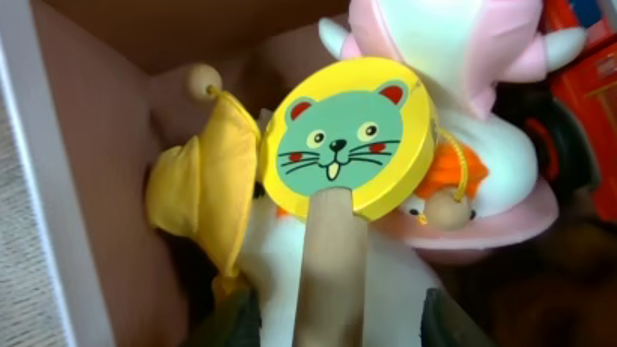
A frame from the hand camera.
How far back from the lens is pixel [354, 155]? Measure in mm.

118 mm

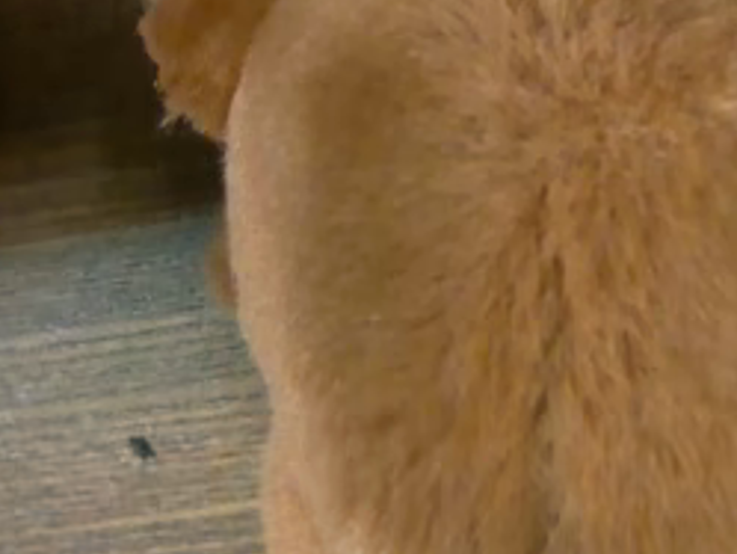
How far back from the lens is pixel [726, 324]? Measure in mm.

68 mm

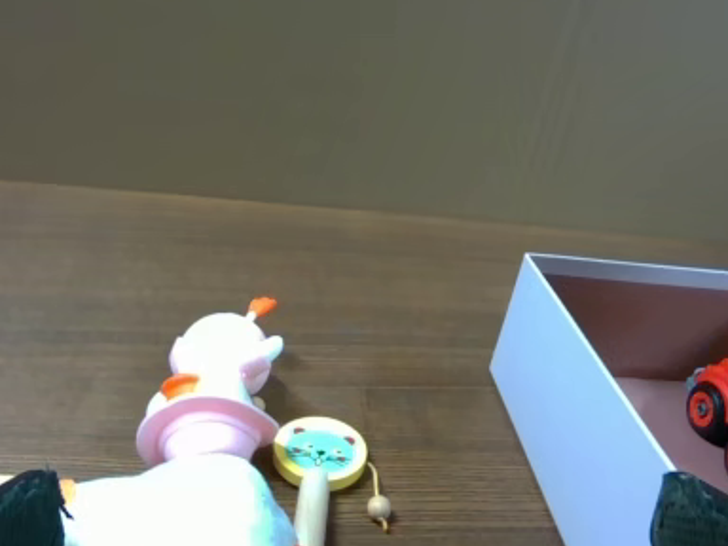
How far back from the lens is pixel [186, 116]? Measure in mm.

574 mm

